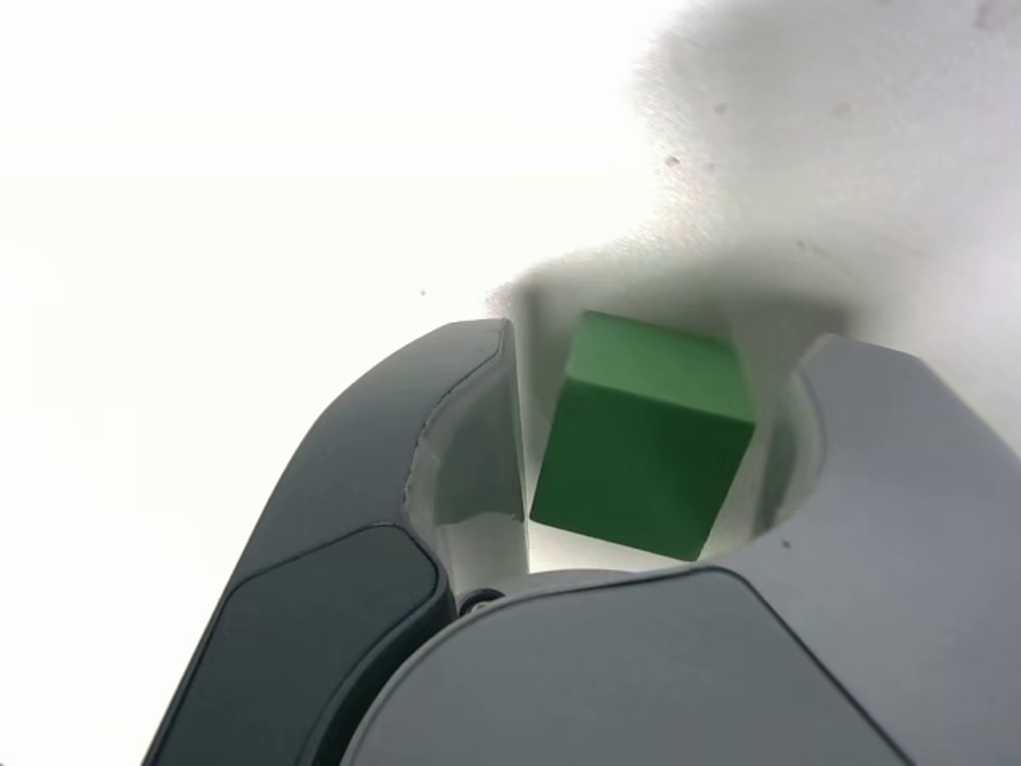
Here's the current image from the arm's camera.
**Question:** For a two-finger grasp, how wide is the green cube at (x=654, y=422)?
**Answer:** 38 millimetres

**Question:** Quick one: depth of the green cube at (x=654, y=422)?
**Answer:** 121 millimetres

